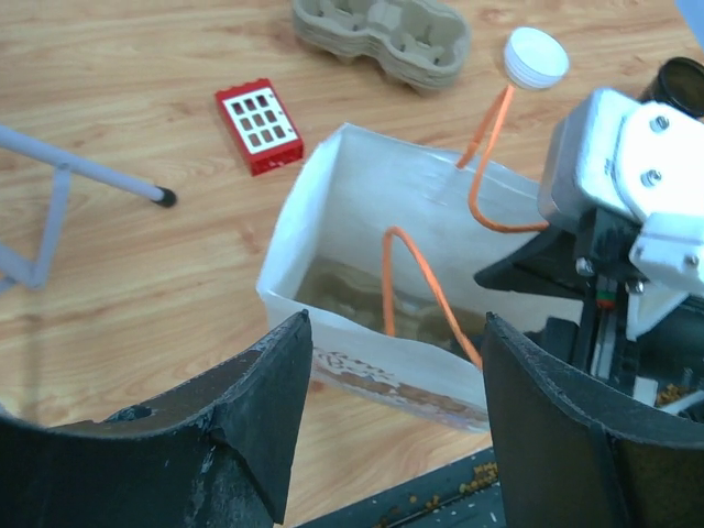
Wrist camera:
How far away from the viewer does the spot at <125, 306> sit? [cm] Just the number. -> 48.8
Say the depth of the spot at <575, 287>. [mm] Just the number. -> 248
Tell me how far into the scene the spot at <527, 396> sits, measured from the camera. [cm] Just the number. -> 9.5
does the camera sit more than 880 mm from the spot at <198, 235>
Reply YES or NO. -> NO
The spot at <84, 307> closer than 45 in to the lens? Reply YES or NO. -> YES
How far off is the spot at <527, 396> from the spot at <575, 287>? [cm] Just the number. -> 17.6
